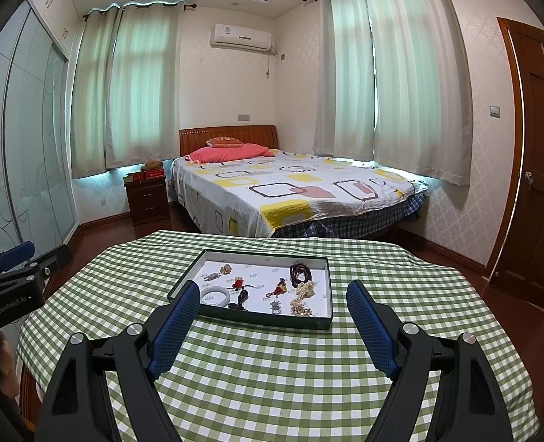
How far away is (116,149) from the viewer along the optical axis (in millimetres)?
1940

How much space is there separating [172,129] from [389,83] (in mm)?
2258

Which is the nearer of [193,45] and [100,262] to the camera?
[100,262]

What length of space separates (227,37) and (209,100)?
930mm

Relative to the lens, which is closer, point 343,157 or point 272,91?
point 343,157

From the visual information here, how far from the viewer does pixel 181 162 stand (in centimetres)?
221.0

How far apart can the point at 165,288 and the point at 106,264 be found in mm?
274

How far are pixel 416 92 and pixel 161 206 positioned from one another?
2.610 metres

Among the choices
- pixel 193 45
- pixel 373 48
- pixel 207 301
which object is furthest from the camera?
pixel 193 45

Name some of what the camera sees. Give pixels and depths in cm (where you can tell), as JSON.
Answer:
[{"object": "green checked tablecloth", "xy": [273, 372], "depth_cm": 29.3}, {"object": "pearl string", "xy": [304, 289]}, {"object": "wooden door", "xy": [534, 165]}, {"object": "dark bead bracelet", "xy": [299, 271]}, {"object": "shallow dark-rimmed tray", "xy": [252, 317], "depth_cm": 38.3}, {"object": "pale jade bangle", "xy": [215, 295]}]

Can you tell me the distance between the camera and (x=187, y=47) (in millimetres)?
2045

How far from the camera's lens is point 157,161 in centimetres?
212.8

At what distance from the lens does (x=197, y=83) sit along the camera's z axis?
231.0 cm

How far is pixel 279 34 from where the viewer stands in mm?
2424

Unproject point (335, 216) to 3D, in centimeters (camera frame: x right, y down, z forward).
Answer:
(28.1, -2.1, 97.2)

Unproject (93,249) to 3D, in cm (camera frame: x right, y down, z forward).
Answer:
(-168.2, 25.7, 160.1)

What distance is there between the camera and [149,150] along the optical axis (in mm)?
2193

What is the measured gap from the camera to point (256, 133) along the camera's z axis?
2892mm
